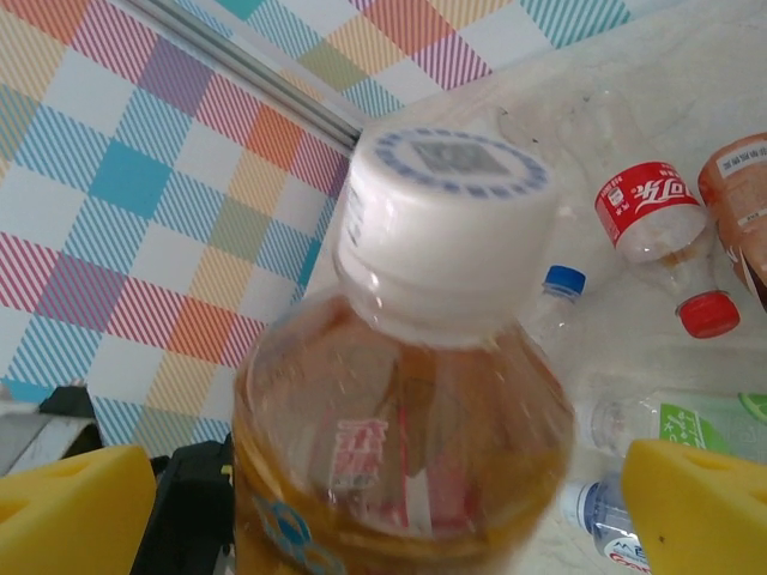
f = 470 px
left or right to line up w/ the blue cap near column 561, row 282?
Right

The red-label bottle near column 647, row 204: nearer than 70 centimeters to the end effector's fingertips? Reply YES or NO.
YES

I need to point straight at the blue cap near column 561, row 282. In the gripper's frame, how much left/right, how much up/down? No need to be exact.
Right: 14 centimeters; down: 9 centimeters

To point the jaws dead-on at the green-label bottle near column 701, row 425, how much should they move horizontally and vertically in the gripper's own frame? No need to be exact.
Right: 18 centimeters; down: 11 centimeters

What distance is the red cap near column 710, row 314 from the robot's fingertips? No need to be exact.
29 centimeters

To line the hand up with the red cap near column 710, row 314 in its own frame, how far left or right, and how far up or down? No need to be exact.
Right: 21 centimeters; down: 7 centimeters

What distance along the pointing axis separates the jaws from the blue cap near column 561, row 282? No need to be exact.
27 centimeters

